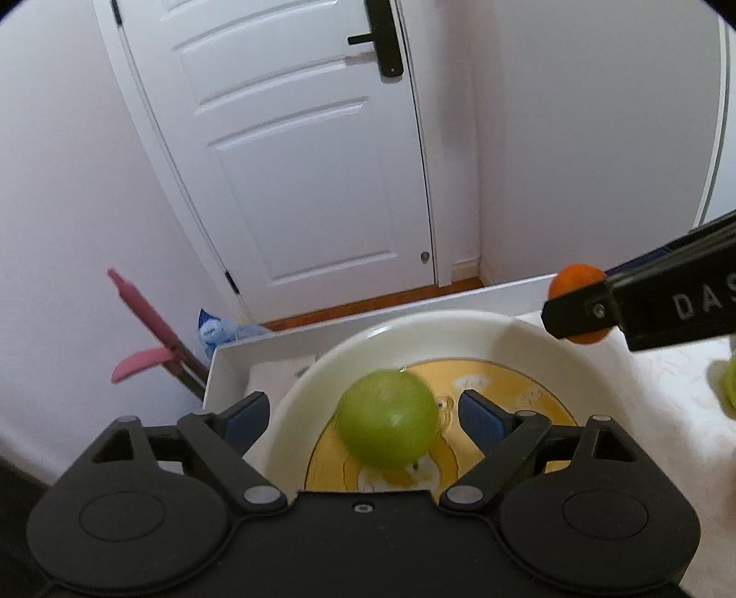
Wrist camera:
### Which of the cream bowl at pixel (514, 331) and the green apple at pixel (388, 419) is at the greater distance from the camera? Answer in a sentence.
Of the cream bowl at pixel (514, 331) and the green apple at pixel (388, 419), the one with the larger depth is the cream bowl.

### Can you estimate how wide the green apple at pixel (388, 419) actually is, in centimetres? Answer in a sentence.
Edge to edge, the green apple at pixel (388, 419) spans 5.1 centimetres.

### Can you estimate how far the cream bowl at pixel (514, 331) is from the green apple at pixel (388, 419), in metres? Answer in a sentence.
The distance from the green apple at pixel (388, 419) to the cream bowl at pixel (514, 331) is 0.101 metres.

